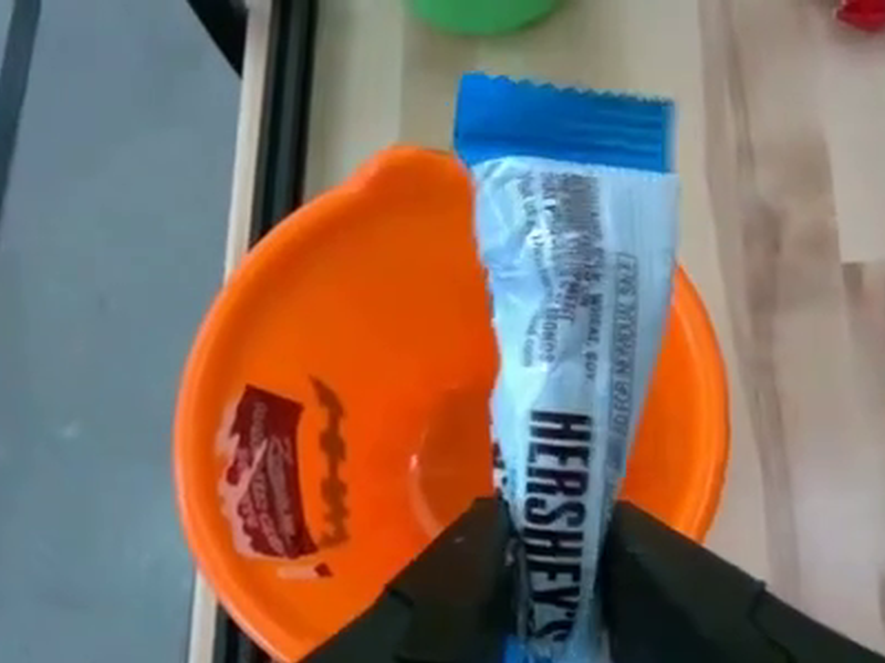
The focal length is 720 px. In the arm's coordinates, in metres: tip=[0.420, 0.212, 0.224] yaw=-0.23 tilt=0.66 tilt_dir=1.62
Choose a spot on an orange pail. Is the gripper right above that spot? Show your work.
Orange pail: at (319, 332)
Going straight down, the gripper lands at: (557, 529)
Gap right in the image ≈ -0.102 m
Gap up in the image ≈ 0.088 m
Image right, in the arm's axes = (cos(yaw), sin(yaw)) = (cos(-0.23), sin(-0.23)) = (0.974, -0.228)
Image up, in the arm's axes = (-sin(yaw), cos(yaw)) = (0.228, 0.974)
Move = gap right × image right + gap up × image up = -0.102 × (0.974, -0.228) + 0.088 × (0.228, 0.974) = (-0.079, 0.109) m
New position = tip + move = (0.420, 0.212) + (-0.079, 0.109) = (0.341, 0.321) m
Length of the move = √((-0.079)² + 0.109²) = 0.135 m
Lined up (within 0.02 m)? 0.135 ≥ 0.02, so no
